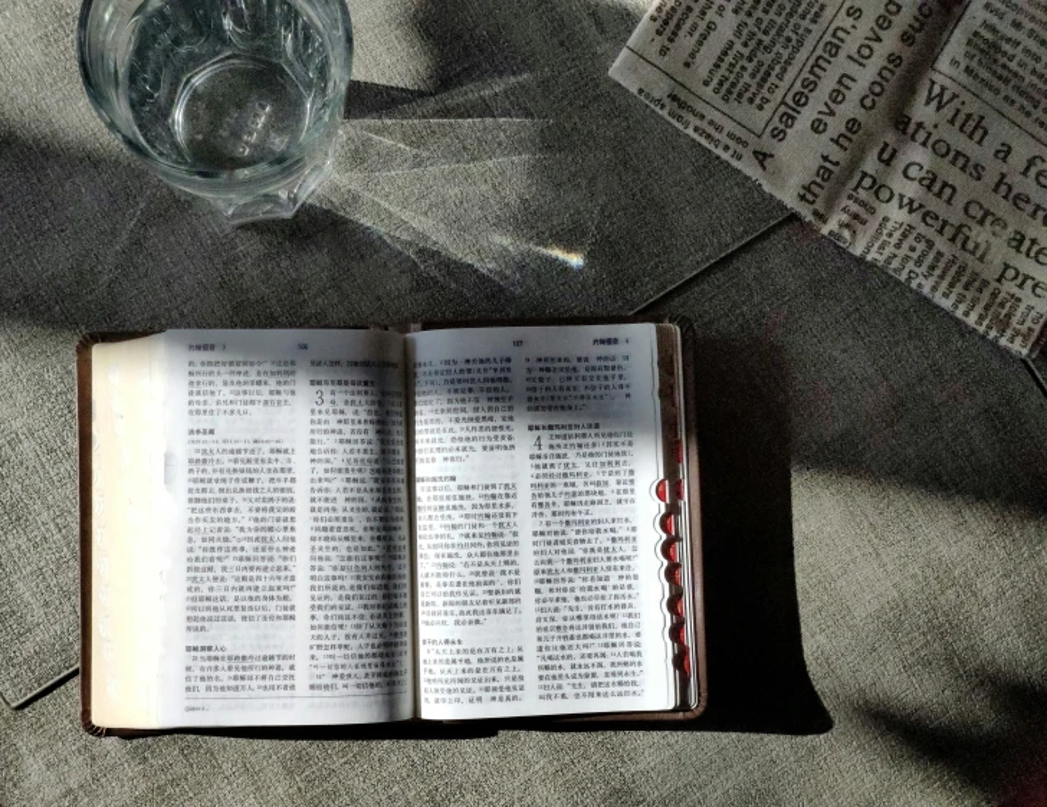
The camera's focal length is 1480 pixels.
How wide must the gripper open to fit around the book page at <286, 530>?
103 mm
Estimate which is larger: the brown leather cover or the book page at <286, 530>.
the brown leather cover
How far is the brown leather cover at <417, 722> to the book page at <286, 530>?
105 mm
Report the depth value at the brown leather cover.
665 mm
